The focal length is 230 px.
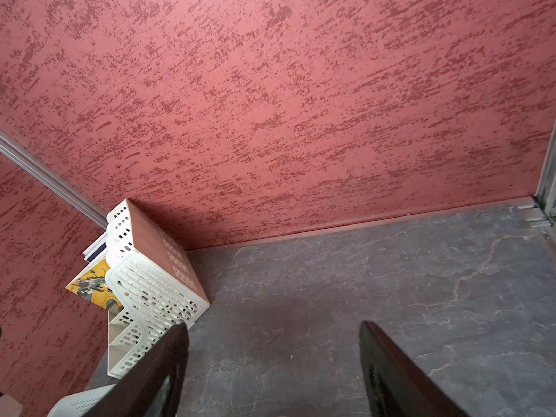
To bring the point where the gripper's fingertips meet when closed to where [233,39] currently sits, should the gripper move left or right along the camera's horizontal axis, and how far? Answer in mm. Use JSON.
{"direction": "left", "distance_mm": 71}

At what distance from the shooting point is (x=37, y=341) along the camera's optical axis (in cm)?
65.0

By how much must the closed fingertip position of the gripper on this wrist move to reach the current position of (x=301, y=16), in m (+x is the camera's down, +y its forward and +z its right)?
(-0.315, 0.247, 0.036)

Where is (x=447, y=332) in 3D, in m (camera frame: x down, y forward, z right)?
(0.191, 0.399, 0.278)

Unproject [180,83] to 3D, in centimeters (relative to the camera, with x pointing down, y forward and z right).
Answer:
(-22.6, 44.3, -18.9)

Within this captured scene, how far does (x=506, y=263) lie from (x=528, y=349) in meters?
0.129

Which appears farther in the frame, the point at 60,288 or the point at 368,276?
the point at 60,288

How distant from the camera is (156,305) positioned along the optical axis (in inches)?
22.31

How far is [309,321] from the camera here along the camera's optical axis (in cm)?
51.0

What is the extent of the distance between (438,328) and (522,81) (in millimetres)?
382

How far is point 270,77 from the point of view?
410 millimetres

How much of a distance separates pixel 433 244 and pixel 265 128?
413 mm

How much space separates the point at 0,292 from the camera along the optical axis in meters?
0.602

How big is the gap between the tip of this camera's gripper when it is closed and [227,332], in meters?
0.558

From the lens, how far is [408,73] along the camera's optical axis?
375 millimetres

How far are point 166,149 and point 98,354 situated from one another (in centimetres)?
71.1

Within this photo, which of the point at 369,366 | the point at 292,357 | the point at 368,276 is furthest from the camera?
the point at 368,276

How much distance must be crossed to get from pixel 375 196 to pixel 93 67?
65.4cm

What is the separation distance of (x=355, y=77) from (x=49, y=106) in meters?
0.689

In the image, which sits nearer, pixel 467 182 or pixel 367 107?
pixel 367 107

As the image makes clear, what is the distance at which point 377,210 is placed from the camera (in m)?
0.595

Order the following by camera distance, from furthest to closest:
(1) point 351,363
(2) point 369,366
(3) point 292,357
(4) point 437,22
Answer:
(3) point 292,357
(1) point 351,363
(4) point 437,22
(2) point 369,366

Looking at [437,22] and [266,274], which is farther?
[266,274]

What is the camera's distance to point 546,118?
0.390m

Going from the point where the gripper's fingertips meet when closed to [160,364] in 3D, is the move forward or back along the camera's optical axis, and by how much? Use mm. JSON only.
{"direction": "back", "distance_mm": 23}

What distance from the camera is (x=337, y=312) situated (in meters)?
0.497

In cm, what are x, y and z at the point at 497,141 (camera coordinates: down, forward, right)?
(-11.1, 42.9, 39.2)
